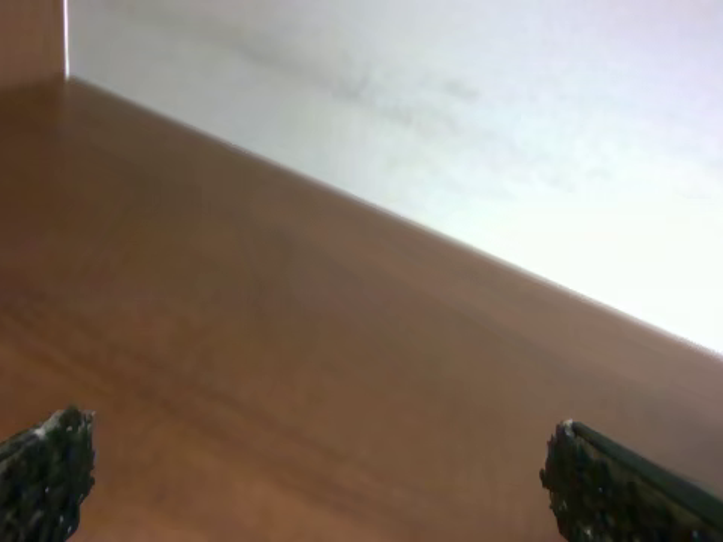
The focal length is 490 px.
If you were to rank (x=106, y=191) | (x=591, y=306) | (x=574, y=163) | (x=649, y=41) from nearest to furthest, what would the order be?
1. (x=106, y=191)
2. (x=649, y=41)
3. (x=574, y=163)
4. (x=591, y=306)

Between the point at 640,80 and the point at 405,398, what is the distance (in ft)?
1.340

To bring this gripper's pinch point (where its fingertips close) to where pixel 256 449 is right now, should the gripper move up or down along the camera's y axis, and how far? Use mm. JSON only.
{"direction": "down", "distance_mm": 76}

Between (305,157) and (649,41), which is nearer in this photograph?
(649,41)

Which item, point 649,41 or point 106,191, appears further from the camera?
point 649,41

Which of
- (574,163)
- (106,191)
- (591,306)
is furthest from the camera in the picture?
(591,306)

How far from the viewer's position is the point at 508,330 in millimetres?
510

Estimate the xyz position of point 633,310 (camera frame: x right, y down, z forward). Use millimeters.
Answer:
(336, 50, 626)

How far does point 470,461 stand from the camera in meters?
0.350

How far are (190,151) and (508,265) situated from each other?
0.427 metres

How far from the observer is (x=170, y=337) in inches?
13.55

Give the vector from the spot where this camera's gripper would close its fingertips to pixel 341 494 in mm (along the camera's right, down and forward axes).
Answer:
(-5, 100, 198)

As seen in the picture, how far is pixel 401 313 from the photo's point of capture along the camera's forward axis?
0.469 metres

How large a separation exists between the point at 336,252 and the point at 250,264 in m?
0.105

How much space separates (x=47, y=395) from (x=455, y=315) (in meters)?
0.360

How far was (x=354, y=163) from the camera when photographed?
62.6cm

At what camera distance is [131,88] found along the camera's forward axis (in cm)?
65.0

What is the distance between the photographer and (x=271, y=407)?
326mm

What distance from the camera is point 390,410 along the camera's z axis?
36.3 centimetres

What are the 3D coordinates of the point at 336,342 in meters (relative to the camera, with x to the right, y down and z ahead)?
(-0.021, 0.059, 0.402)

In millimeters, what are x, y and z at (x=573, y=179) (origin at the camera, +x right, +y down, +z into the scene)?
(241, -104, 573)

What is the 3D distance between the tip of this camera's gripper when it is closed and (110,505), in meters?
0.207

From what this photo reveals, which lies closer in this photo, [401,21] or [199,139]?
[401,21]

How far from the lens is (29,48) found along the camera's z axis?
58.9 centimetres

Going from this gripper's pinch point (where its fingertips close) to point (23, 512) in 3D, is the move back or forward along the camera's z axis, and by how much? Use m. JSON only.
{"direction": "back", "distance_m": 0.024}

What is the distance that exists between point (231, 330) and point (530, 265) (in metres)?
0.411

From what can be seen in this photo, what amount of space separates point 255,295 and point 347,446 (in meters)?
0.156
